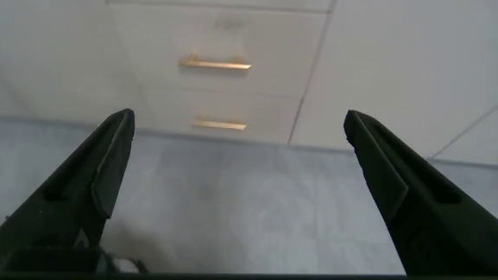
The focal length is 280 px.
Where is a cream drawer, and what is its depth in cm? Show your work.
Position in the image: (185, 110)
Opposite edges: (150, 108), (292, 121)
Apparent span = √((292 - 150)² + (121 - 108)²) = 143 px
Actual span ≈ 39.8 cm
Distance = focal length · actual span / apparent span = 280 · 39.8 / 143 = 77.9 cm
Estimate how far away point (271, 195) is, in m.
0.840
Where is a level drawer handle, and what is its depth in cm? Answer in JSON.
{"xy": [190, 60], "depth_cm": 62.4}
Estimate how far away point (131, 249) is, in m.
0.779
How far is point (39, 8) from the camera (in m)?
0.546
